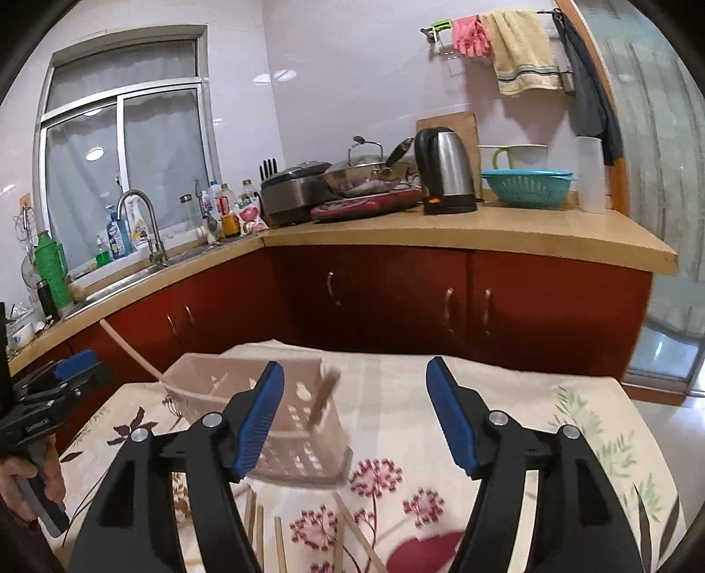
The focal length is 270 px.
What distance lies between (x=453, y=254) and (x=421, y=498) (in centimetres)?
40.9

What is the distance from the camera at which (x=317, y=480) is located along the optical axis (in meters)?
0.240

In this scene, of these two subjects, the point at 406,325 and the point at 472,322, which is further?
the point at 406,325

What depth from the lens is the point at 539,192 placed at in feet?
1.780

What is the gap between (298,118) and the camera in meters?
1.310

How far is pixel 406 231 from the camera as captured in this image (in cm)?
52.8

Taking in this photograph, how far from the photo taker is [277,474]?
0.804 feet

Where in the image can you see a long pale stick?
[132, 353]

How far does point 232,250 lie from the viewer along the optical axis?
83.6 cm

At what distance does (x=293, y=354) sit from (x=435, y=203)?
484 millimetres

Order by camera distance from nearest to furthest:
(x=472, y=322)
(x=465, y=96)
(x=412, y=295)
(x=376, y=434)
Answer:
(x=376, y=434) → (x=472, y=322) → (x=412, y=295) → (x=465, y=96)

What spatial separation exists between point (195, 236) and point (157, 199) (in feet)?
1.236

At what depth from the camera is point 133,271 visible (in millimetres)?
967

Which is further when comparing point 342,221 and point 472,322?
point 342,221

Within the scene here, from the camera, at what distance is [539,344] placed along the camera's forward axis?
0.434m

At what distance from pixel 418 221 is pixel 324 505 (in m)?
0.565

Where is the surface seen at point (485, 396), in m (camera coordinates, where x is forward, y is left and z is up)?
(0.328, -0.183, -0.139)

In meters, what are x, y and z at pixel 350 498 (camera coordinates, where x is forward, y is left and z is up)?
(0.228, 0.004, -0.212)
